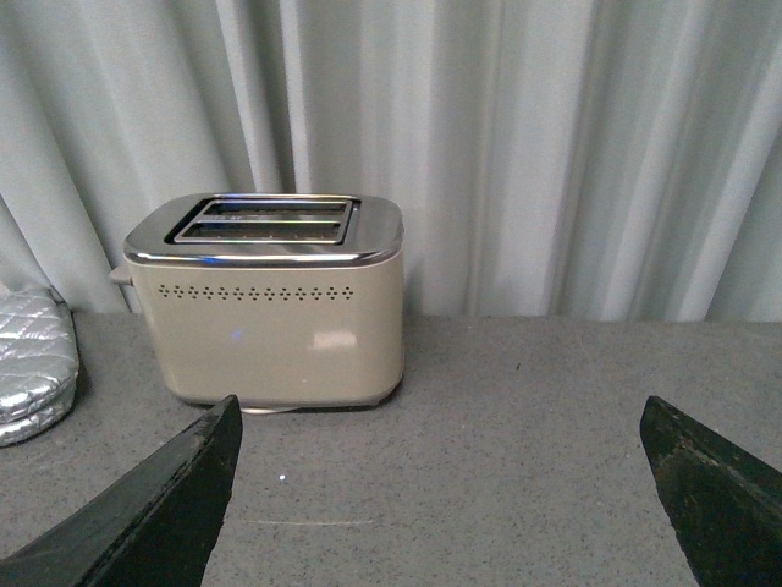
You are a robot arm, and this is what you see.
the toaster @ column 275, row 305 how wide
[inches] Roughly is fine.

9 inches

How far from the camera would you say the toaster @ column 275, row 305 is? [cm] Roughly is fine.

42 centimetres

